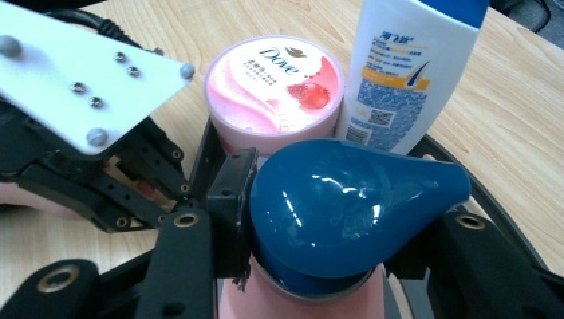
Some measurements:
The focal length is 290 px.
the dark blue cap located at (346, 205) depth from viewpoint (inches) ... 2.6
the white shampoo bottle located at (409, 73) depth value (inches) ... 5.8
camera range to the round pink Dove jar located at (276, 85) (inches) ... 7.7
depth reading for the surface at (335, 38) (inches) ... 13.1
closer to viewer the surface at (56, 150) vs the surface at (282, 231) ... surface at (282, 231)
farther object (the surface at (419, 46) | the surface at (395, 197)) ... surface at (419, 46)
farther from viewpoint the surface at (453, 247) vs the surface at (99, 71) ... surface at (99, 71)
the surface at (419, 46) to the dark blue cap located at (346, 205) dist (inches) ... 4.1
